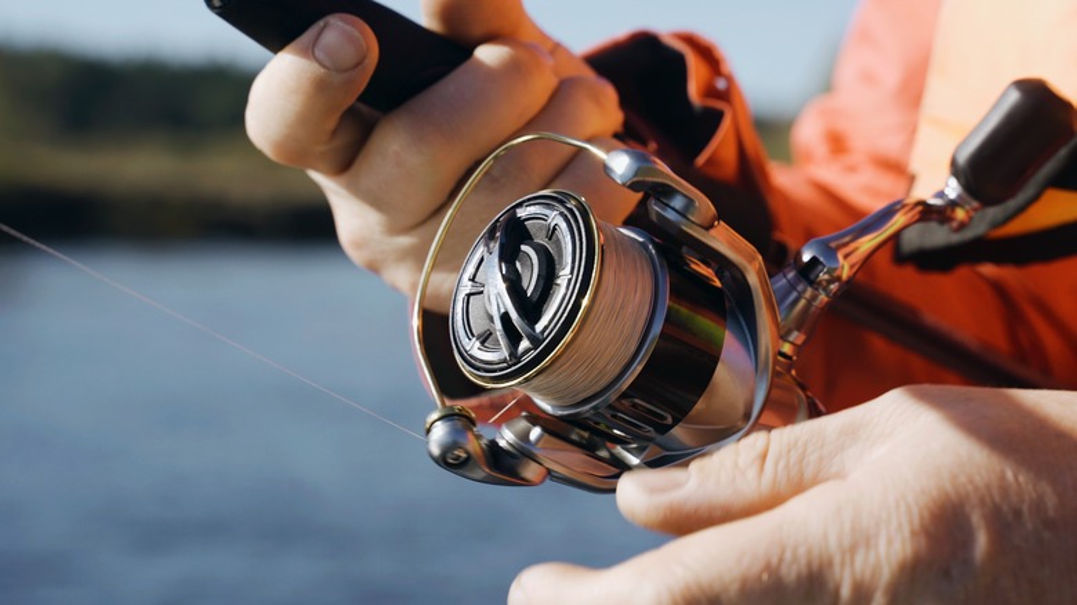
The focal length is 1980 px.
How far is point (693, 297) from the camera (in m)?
0.410
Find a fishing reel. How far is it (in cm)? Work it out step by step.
Pixel: (667, 312)
Edges: (430, 417), (1070, 147)
Size in pixels = √((1070 - 430)² + (417 - 147)²) = 695 px
Physical size ≈ 14.3 cm
Distance = focal length × physical size / size in pixels = 1980 × 14.3 / 695 = 40.7 cm
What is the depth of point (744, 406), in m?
0.411
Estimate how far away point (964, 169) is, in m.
0.473
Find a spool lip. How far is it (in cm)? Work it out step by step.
Pixel: (525, 287)
Edges: (477, 383), (573, 194)
Size in pixels = √((573 - 477)² + (383 - 194)²) = 212 px
Physical size ≈ 4.2 cm
Distance = focal length × physical size / size in pixels = 1980 × 4.2 / 212 = 39.2 cm
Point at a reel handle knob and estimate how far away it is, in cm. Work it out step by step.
Pixel: (1014, 142)
Edges: (965, 192), (1058, 95)
Size in pixels = √((1058 - 965)² + (192 - 95)²) = 134 px
Physical size ≈ 3.2 cm
Distance = focal length × physical size / size in pixels = 1980 × 3.2 / 134 = 47.3 cm
